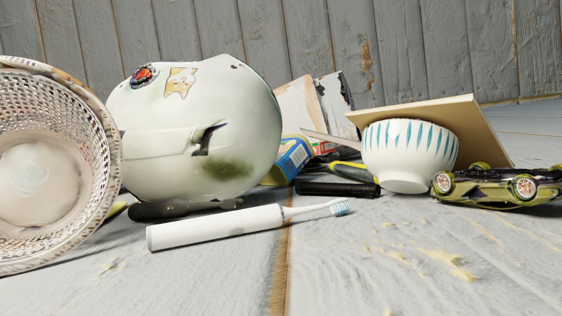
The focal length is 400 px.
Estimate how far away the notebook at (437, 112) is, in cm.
52.4
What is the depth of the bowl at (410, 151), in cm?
49.9
